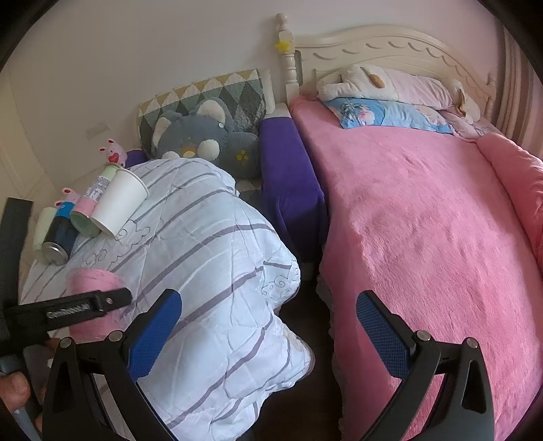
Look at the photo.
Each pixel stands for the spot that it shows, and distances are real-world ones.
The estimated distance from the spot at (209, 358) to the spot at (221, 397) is 0.052 m.
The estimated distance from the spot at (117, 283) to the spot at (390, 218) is 0.483 m.
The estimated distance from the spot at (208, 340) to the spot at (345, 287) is 0.336 m.
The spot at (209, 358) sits 0.157 m from the camera.
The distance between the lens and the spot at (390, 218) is 0.396 m.
